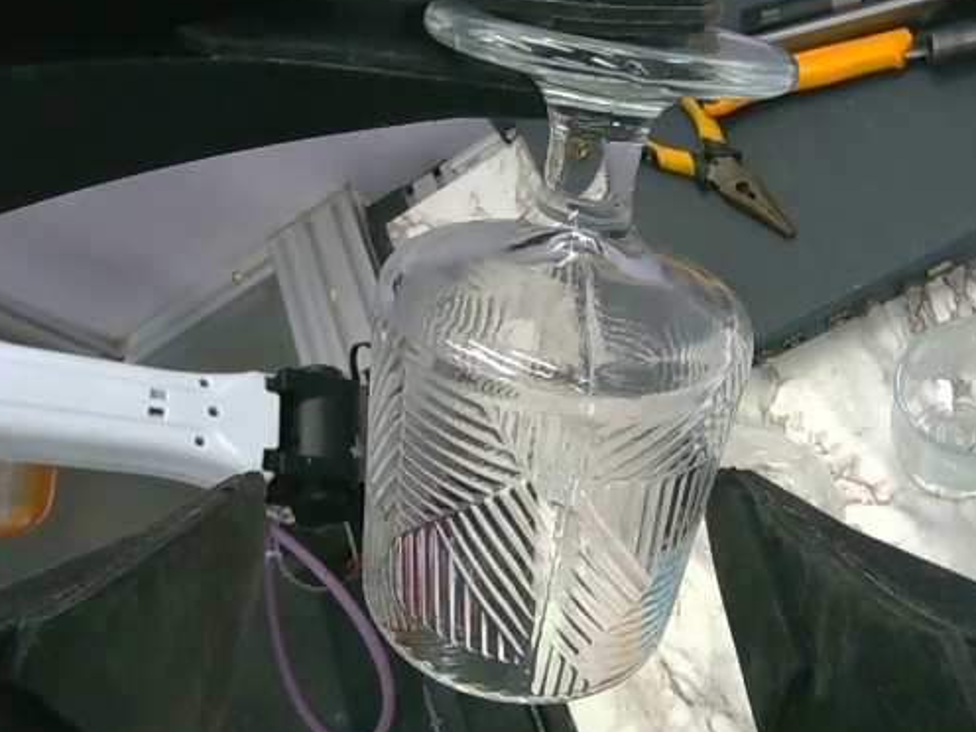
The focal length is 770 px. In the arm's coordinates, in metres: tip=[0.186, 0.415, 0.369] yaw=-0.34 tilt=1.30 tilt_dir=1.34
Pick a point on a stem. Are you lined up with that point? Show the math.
Stem: pixel (597, 144)
Where the gripper would land if lowered vertically: (491, 486)
Offset right in the image ≈ 0.037 m
Offset up in the image ≈ 0.037 m
Image right, in the arm's axes = (cos(yaw), sin(yaw)) = (cos(-0.34), sin(-0.34)) = (0.943, -0.333)
Image up, in the arm's axes = (-sin(yaw), cos(yaw)) = (0.333, 0.943)
Move = offset right · image right + offset up · image up = 0.037 · (0.943, -0.333) + 0.037 · (0.333, 0.943) = (0.047, 0.023) m
New position = tip + move = (0.186, 0.415) + (0.047, 0.023) = (0.233, 0.438) m
Length of the move = √(0.047² + 0.023²) = 0.052 m
Lined up (within 0.02 m)? 0.052 ≥ 0.02, so no
